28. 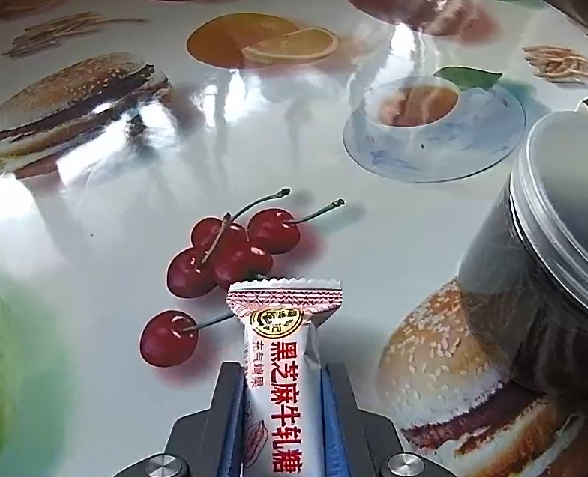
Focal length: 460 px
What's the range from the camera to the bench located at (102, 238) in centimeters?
It's about 15.4 cm away.
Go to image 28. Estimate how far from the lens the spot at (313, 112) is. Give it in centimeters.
About 19.9 cm from the camera.
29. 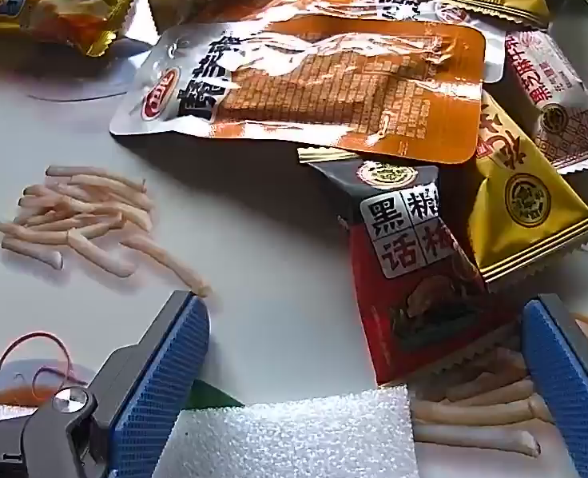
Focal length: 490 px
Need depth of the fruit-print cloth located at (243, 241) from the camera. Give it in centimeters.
Close to 13.8 cm.
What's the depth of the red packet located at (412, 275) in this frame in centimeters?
Depth: 11.1 cm.
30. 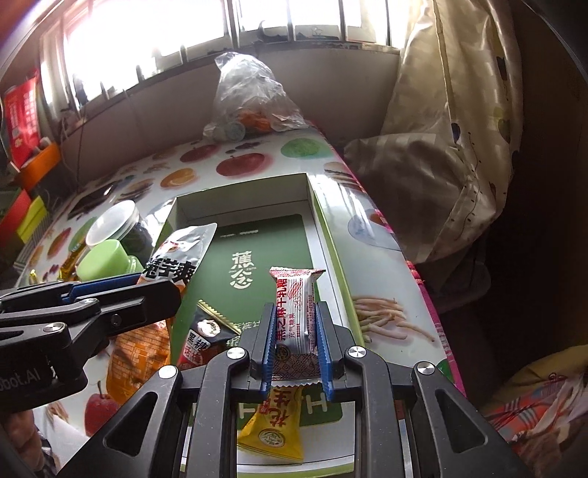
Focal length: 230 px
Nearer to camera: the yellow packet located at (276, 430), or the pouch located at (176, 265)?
The yellow packet, I think.
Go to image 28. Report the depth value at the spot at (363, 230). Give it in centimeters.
The camera is 16.2 cm from the spot at (363, 230).
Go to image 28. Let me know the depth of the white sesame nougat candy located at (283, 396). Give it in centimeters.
Somewhere near 10.7 cm.
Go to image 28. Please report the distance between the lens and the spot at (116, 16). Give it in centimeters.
I'd estimate 25.4 cm.
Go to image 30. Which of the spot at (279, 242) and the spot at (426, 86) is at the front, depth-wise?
The spot at (279, 242).
